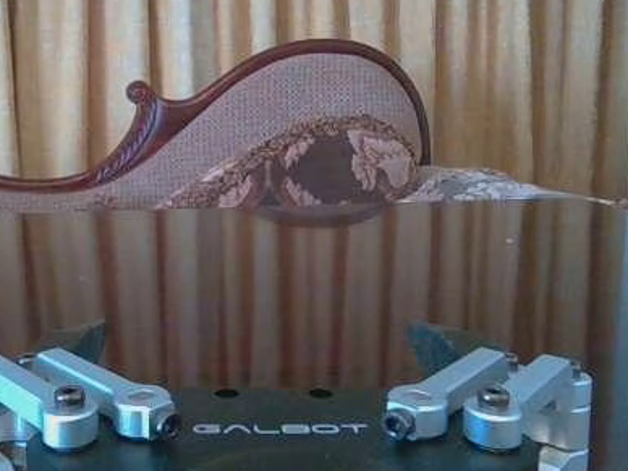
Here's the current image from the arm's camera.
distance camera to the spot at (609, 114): 255 centimetres
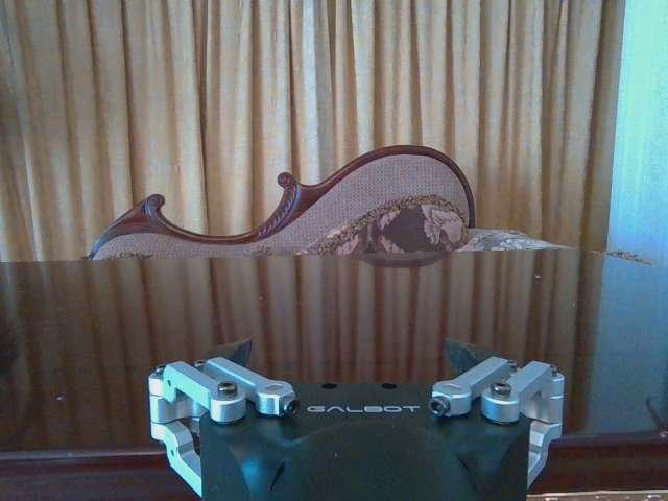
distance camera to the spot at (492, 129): 228 centimetres
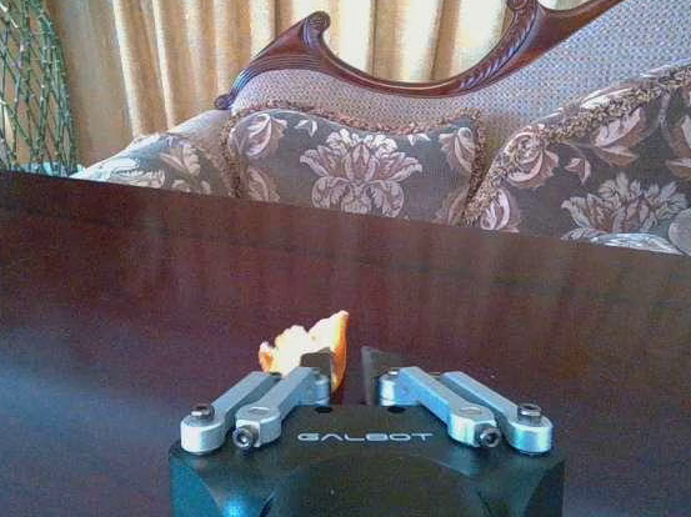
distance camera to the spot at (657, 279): 32 centimetres
